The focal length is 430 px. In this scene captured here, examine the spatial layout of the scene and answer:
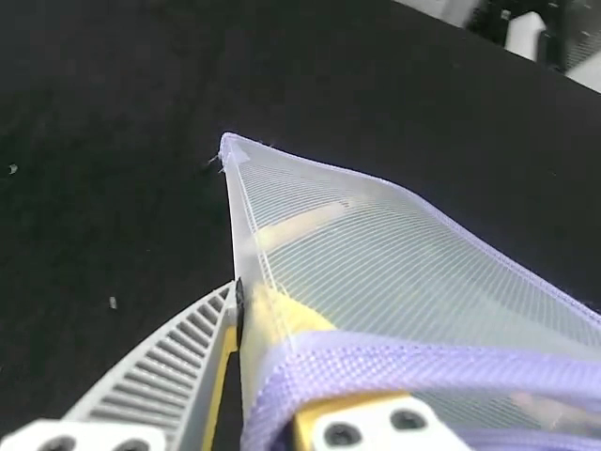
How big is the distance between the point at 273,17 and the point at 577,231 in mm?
316

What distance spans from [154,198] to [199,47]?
12.7 centimetres

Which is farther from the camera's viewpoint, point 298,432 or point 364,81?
point 364,81

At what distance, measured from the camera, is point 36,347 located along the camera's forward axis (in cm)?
26.8

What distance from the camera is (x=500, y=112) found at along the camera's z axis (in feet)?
1.245

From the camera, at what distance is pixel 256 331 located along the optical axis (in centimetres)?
11.2

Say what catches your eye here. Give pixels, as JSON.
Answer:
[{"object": "mesh", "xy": [394, 272]}]

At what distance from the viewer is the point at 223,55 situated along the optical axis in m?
0.339

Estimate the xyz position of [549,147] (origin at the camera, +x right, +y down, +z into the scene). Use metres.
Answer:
(0.231, -0.065, 0.382)

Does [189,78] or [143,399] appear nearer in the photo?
[143,399]

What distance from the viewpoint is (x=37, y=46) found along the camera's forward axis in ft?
1.024

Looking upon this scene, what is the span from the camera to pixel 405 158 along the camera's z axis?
1.152 feet

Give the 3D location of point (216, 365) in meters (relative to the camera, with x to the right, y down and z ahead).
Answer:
(-0.018, 0.035, 0.103)

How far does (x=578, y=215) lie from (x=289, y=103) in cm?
26.8

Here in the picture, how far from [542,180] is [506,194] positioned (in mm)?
39

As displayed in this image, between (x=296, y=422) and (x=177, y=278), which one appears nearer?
(x=296, y=422)

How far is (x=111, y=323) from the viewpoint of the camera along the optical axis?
28.0cm

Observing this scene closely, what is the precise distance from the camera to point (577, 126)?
1.286 ft
